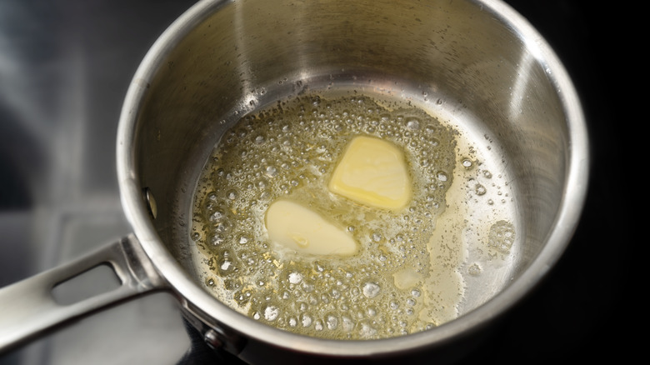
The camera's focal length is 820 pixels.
The hole in handle is how far from the camera?
A: 513 mm B: 307 mm
-> B
What depth would a depth sensor at the camera report for the melting butter slice at (x=306, y=230)?
A: 303 mm B: 537 mm
-> A
I'm wondering how far the melting butter slice at (x=306, y=230) is from the hole in handle at (x=86, y=285).
A: 85 mm B: 173 mm
-> A
Between the spot at (x=416, y=282) and the spot at (x=75, y=152), which is nearer the lens?
A: the spot at (x=75, y=152) B: the spot at (x=416, y=282)
-> B
need distance the spot at (x=416, y=282) to the spot at (x=75, y=152)
A: 155 mm B: 83 mm
-> A
Measure how far the spot at (x=601, y=277) and the spot at (x=247, y=271) are from each other.
A: 132 mm B: 253 mm C: 69 mm D: 484 mm
-> A
Checking: how far is the spot at (x=601, y=277) from my camera right now?
A: 79 mm B: 308 mm C: 124 mm D: 196 mm
-> B
